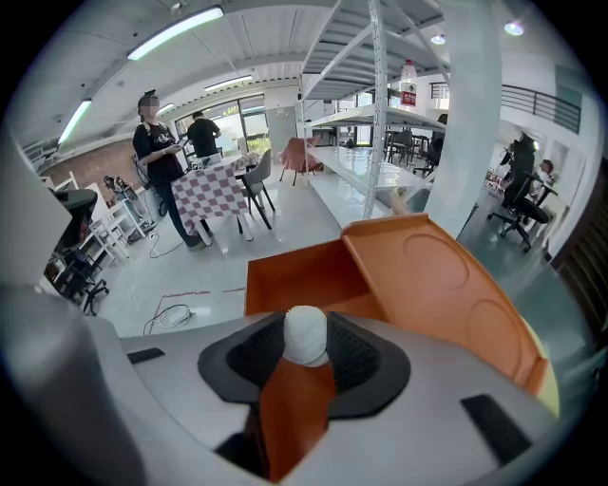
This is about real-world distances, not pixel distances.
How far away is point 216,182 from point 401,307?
1418 millimetres

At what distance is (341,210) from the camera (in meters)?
1.542

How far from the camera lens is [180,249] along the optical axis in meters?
1.529

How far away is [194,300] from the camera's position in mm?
994

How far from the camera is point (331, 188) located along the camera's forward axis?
2.092 m

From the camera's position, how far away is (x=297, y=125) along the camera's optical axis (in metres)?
4.351

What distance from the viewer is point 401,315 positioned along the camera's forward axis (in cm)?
10.2

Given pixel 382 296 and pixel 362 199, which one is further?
pixel 362 199

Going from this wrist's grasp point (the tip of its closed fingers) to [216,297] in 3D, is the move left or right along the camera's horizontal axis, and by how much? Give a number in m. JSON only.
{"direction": "left", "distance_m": 0.757}

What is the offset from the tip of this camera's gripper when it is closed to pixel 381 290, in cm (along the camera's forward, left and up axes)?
(1.6, -7.7, 0.4)

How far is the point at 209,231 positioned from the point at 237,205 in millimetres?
805

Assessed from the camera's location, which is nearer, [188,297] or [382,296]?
[382,296]

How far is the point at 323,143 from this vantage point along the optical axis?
5210 mm

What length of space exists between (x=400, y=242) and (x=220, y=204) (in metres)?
1.442

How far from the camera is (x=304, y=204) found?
2112mm

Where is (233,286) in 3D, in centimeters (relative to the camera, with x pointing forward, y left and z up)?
(110.2, 63.5, -39.4)

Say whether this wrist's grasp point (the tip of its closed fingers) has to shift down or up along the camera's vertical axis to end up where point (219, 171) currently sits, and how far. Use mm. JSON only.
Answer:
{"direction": "up", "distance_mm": 628}

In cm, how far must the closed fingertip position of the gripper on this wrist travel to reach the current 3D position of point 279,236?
149.3

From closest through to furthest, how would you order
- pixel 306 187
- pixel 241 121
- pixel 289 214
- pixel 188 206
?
pixel 188 206 → pixel 289 214 → pixel 306 187 → pixel 241 121

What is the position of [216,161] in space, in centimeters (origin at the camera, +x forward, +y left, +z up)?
(127.2, 99.2, 84.8)

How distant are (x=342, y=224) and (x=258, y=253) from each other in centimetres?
87.4

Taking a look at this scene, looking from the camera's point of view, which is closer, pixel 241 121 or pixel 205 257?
pixel 205 257

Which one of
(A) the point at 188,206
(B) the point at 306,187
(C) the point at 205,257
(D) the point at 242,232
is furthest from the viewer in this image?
(B) the point at 306,187

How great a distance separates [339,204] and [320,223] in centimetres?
32.3

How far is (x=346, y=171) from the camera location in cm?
107.6

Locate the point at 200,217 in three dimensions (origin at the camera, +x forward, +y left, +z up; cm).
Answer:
(126.7, 110.8, 23.1)

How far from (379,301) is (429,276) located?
0.071m
